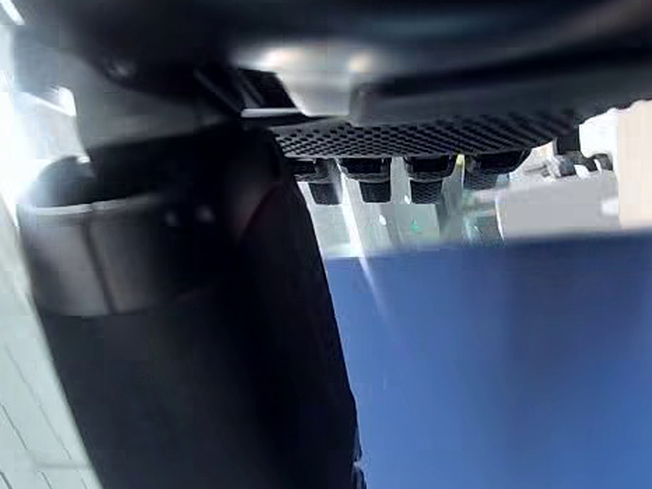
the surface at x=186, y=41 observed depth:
5 centimetres
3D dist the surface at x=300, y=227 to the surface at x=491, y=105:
3 centimetres
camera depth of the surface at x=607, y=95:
5 centimetres
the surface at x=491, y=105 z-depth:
5 centimetres
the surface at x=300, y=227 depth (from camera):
7 centimetres
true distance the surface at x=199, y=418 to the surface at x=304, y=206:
3 centimetres
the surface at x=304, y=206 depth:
7 centimetres
